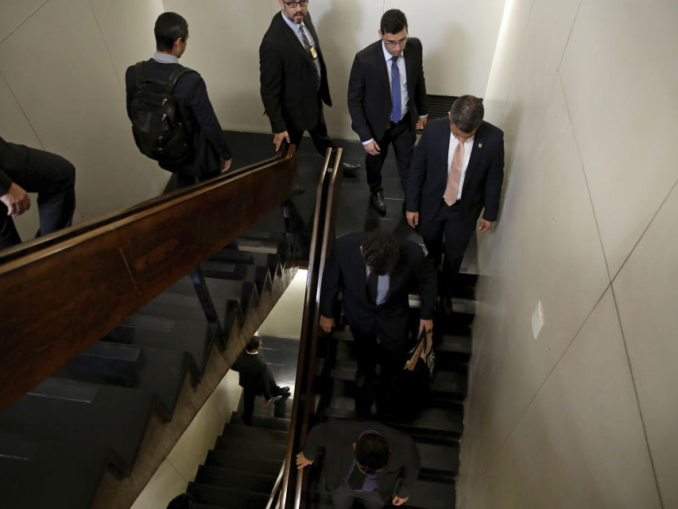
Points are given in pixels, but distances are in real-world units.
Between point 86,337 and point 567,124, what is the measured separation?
2318 millimetres

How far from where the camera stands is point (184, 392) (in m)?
2.42

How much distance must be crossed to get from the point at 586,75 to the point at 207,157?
2538 millimetres

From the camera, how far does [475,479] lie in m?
3.11

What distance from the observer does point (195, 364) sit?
98.0 inches

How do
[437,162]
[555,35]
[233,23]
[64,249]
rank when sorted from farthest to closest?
[233,23], [437,162], [555,35], [64,249]

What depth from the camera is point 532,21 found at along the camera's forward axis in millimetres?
3013

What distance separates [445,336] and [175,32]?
3313 mm

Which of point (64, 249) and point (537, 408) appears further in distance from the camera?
point (537, 408)

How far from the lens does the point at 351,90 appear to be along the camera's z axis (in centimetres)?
365

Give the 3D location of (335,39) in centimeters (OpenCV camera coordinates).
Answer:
(-3, -245, 483)

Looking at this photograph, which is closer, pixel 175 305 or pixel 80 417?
pixel 80 417

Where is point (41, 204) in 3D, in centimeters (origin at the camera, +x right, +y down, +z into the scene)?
(-177, -30, 255)

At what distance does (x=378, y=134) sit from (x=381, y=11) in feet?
5.52

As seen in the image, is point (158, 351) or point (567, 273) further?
point (158, 351)

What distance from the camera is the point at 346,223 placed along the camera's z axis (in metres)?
4.44

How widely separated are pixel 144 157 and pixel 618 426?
15.5 feet

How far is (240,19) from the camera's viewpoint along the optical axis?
485cm

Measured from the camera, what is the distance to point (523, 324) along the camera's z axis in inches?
95.5

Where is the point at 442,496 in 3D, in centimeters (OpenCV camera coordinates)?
(92, 215, 374)

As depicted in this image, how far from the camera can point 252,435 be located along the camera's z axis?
6856 millimetres

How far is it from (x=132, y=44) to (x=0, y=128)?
6.42 ft

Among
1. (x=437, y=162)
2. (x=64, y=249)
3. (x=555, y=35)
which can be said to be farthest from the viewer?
(x=437, y=162)
